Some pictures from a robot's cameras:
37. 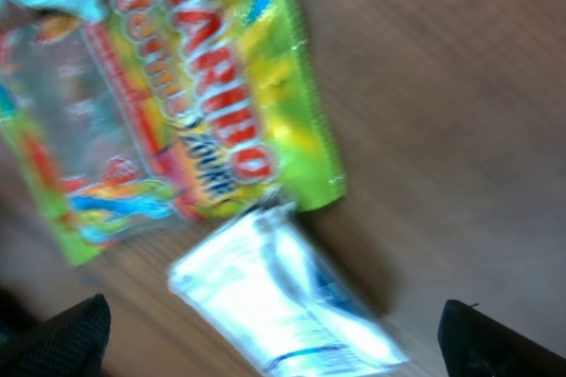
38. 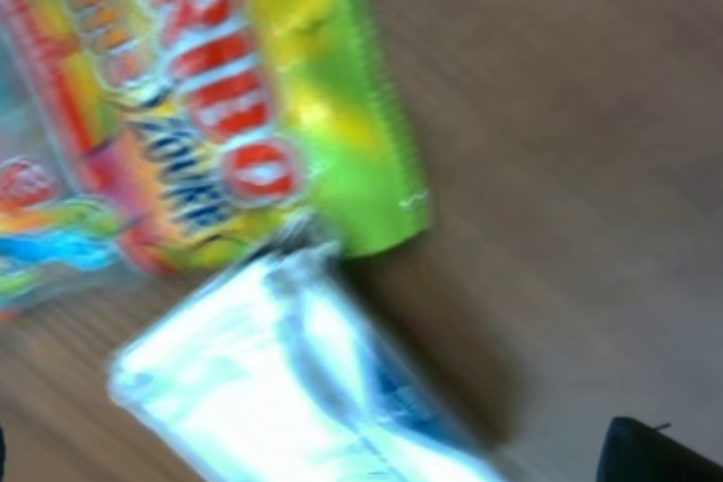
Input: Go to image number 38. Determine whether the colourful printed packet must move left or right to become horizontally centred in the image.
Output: Right.
